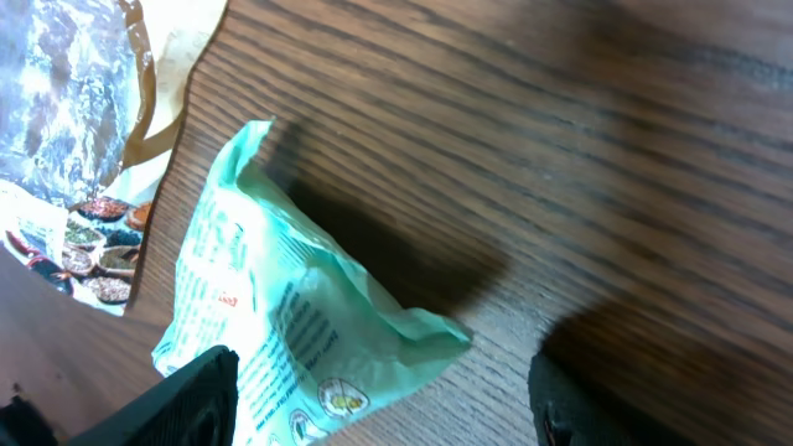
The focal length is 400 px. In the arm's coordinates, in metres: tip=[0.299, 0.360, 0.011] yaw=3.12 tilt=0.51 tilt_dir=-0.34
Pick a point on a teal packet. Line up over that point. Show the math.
Teal packet: at (279, 297)
Where the gripper would land: (392, 368)
Error right in the picture: about -0.025 m
Error up in the picture: about 0.016 m
Picture right, in the arm's axes = (cos(yaw), sin(yaw)) = (cos(3.12), sin(3.12)) = (-1.000, 0.022)
Picture up, in the arm's axes = (-sin(yaw), cos(yaw)) = (-0.022, -1.000)
Move = error right * picture right + error up * picture up = -0.025 * (-1.000, 0.022) + 0.016 * (-0.022, -1.000) = (0.025, -0.017) m
New position = tip + move = (0.299, 0.360) + (0.025, -0.017) = (0.324, 0.343) m
Distance to move = sqrt(0.025^2 + (-0.017)^2) = 0.030 m
Lined up before moving (within 0.02 m)? 0.030 >= 0.02, so no
